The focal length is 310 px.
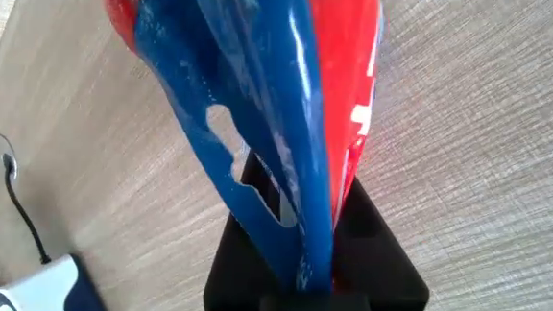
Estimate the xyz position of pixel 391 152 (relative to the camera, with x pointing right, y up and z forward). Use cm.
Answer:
(5.6, 0.2, 15.6)

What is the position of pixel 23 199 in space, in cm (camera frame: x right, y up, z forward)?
(-30.3, -5.2, 36.0)

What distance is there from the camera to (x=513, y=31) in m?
0.13

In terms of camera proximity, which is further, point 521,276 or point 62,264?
point 62,264

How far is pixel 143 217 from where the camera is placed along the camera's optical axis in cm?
25.7

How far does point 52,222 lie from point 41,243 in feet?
0.14

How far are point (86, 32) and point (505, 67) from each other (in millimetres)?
291

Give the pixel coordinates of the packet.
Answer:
(275, 112)

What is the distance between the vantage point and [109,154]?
10.50 inches

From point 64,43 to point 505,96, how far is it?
0.33 meters

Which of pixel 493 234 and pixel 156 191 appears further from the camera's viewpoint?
pixel 156 191

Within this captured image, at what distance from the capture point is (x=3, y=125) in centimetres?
35.5

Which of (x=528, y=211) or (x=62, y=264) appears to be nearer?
(x=528, y=211)

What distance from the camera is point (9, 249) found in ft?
1.32

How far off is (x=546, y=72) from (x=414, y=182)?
65 mm

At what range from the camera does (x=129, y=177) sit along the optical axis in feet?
0.85

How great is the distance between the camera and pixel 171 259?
0.815 ft

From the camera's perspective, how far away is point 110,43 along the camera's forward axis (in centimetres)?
24.5
